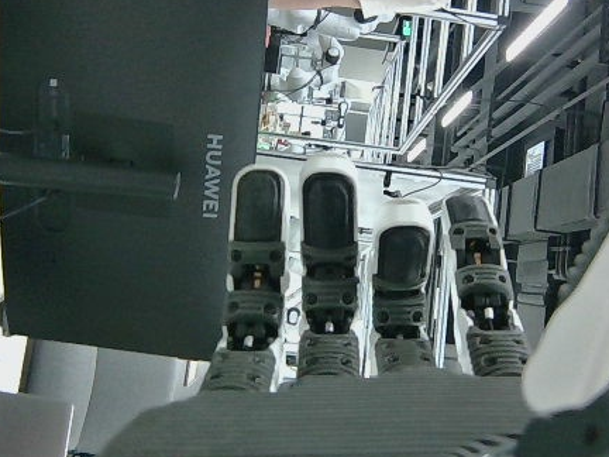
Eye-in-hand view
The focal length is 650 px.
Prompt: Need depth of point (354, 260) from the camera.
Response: About 20.0 centimeters from the camera.

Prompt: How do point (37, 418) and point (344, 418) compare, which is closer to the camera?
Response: Point (344, 418), it seems.

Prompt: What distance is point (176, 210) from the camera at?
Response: Somewhere near 82.9 centimeters.

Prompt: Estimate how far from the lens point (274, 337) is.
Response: 19.4 centimeters or so.

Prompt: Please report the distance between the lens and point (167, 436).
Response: That's 11.7 centimeters.

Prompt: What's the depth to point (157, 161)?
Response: 81.1 centimeters.

